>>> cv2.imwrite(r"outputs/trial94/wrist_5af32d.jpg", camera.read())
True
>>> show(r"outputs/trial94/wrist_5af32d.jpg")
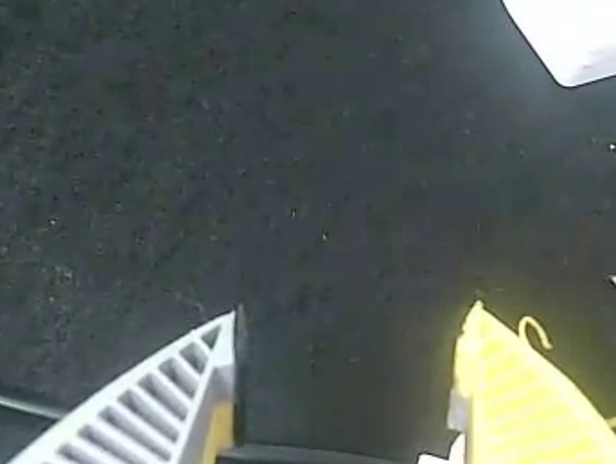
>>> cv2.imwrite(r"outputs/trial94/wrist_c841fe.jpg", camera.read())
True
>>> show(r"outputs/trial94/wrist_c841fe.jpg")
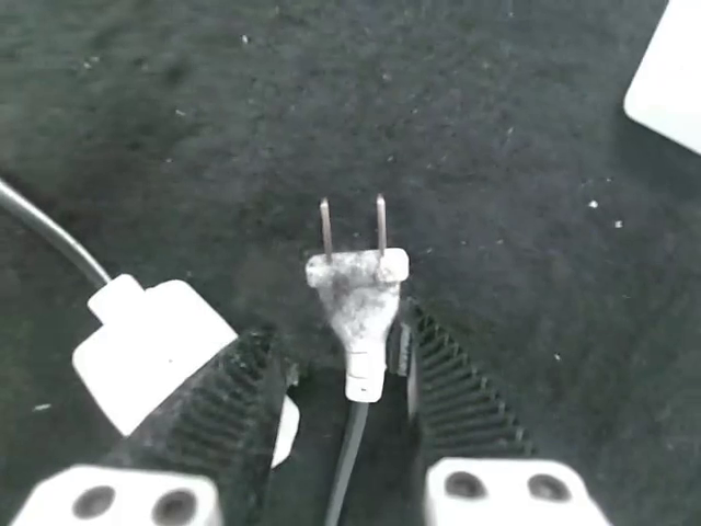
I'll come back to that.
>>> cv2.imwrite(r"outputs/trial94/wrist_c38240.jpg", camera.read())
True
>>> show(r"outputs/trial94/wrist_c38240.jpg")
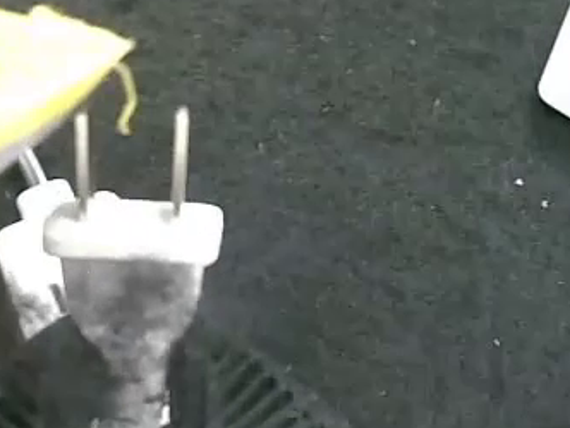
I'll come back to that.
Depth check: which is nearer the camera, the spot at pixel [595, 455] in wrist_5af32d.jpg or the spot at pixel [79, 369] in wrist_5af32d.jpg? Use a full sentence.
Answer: When the spot at pixel [595, 455] in wrist_5af32d.jpg and the spot at pixel [79, 369] in wrist_5af32d.jpg are compared by distance to the camera, the closer is the spot at pixel [595, 455] in wrist_5af32d.jpg.
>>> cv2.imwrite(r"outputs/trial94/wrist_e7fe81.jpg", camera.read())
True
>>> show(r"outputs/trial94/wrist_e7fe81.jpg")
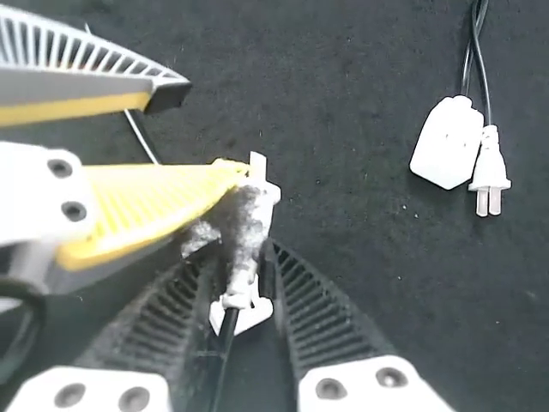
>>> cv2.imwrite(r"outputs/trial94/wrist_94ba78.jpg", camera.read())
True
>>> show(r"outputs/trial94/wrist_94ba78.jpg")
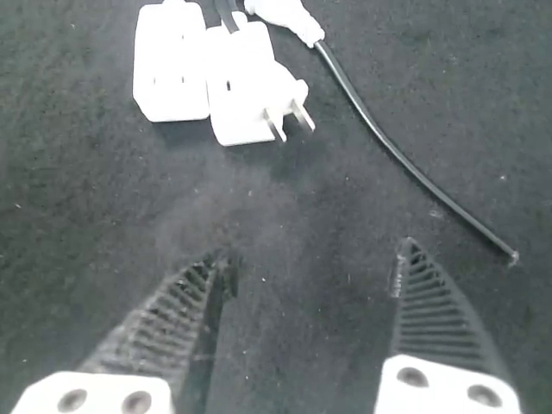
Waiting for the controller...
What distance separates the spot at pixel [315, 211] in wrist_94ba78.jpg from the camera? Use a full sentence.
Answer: Relative to the camera, the spot at pixel [315, 211] in wrist_94ba78.jpg sits at a depth of 174 mm.
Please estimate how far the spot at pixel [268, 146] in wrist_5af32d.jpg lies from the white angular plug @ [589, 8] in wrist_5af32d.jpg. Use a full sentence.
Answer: The 3D distance between the spot at pixel [268, 146] in wrist_5af32d.jpg and the white angular plug @ [589, 8] in wrist_5af32d.jpg comes to 106 mm.
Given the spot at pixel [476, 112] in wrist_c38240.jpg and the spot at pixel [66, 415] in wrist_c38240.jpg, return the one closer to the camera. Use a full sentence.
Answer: Between the spot at pixel [476, 112] in wrist_c38240.jpg and the spot at pixel [66, 415] in wrist_c38240.jpg, the one closer to the camera is the spot at pixel [66, 415] in wrist_c38240.jpg.
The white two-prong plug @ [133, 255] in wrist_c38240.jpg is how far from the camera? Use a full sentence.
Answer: Along the camera's viewing axis, the white two-prong plug @ [133, 255] in wrist_c38240.jpg is 105 mm out.
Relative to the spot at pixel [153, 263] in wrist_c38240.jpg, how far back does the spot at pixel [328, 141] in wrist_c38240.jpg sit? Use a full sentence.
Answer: The front-to-back separation from the spot at pixel [153, 263] in wrist_c38240.jpg back to the spot at pixel [328, 141] in wrist_c38240.jpg is 91 mm.
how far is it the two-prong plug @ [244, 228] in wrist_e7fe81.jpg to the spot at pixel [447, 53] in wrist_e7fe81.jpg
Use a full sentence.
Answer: The Euclidean distance from the two-prong plug @ [244, 228] in wrist_e7fe81.jpg to the spot at pixel [447, 53] in wrist_e7fe81.jpg measures 215 mm.
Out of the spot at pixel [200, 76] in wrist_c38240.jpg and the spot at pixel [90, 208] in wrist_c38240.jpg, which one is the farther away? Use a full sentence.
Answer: Between the spot at pixel [200, 76] in wrist_c38240.jpg and the spot at pixel [90, 208] in wrist_c38240.jpg, the one lying at greater depth is the spot at pixel [200, 76] in wrist_c38240.jpg.
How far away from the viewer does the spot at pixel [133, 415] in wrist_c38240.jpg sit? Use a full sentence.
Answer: The depth of the spot at pixel [133, 415] in wrist_c38240.jpg is 119 mm.
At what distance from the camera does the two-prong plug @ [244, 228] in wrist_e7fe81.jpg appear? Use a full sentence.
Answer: The estimated depth of the two-prong plug @ [244, 228] in wrist_e7fe81.jpg from the camera is 129 mm.
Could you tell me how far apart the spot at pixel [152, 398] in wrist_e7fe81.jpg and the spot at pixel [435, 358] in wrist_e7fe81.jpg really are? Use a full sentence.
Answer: A string stretched from the spot at pixel [152, 398] in wrist_e7fe81.jpg to the spot at pixel [435, 358] in wrist_e7fe81.jpg would measure 190 mm.
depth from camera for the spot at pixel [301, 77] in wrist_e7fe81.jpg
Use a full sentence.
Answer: The camera sees the spot at pixel [301, 77] in wrist_e7fe81.jpg at a depth of 244 mm.
